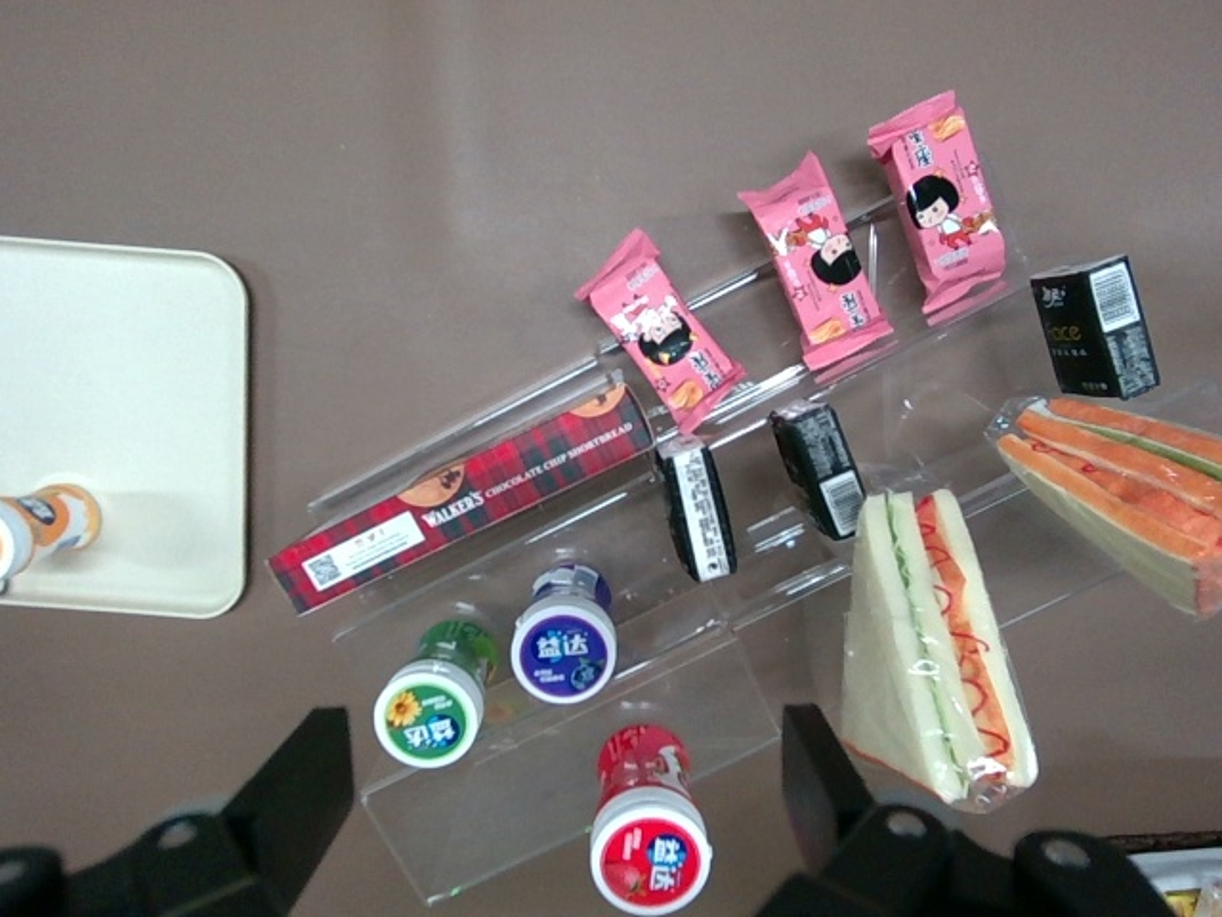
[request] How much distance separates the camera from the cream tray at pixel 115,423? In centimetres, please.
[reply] The depth is 53.1 cm.
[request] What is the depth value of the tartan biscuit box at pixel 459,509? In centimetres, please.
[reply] It's 43.1 cm away.
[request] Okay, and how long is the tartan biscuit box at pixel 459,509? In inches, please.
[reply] 9.3 in, roughly.
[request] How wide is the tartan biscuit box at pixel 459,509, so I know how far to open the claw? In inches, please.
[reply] It measures about 1.6 in.
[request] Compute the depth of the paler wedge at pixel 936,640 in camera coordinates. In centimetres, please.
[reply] 33.8 cm.
